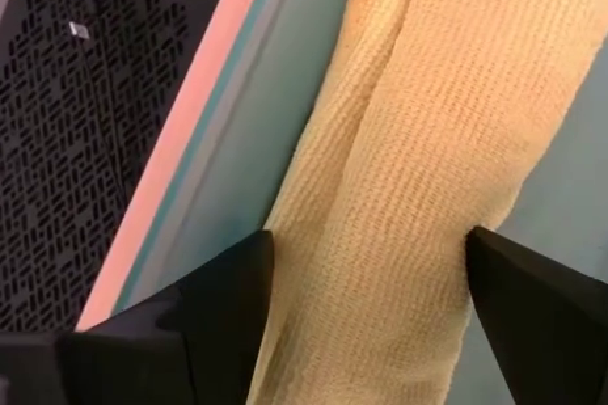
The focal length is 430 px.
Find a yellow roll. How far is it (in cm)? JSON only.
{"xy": [429, 195], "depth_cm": 9.7}
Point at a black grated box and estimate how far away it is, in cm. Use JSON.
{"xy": [34, 142], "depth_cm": 39.0}
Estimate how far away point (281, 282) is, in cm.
10.5
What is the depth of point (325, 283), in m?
0.10
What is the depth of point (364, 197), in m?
0.10
